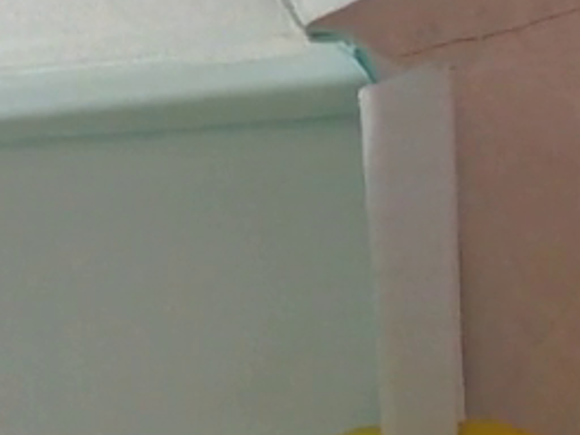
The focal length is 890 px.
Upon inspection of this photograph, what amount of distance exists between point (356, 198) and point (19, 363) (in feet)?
0.175

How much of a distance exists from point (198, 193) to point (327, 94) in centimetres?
2.2

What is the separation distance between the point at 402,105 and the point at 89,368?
0.073 meters

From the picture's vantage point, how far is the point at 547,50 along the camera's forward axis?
0.106 meters

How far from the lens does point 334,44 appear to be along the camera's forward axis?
0.111 metres

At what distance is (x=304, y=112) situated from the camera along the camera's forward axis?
0.371 feet

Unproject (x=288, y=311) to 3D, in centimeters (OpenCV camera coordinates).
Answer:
(0.0, 1.2, 11.7)

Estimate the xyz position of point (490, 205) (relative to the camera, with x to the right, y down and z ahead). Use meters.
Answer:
(0.025, -0.002, 0.110)

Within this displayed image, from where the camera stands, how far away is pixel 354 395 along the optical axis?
116 mm

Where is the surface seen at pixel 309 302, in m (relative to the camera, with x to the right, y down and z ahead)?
(0.003, 0.011, 0.116)

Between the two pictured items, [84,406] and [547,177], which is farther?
[84,406]

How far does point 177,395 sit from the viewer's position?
0.124 m

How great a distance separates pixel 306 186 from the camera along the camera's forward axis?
0.377 ft

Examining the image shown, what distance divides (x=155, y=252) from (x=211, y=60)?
0.088 feet

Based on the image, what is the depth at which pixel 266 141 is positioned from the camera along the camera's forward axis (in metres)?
0.116

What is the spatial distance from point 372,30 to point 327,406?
4.9 centimetres

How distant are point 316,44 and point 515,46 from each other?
2.5 centimetres

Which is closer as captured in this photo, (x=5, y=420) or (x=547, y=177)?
(x=547, y=177)

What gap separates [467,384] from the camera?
0.114 meters

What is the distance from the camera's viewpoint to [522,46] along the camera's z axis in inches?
4.20
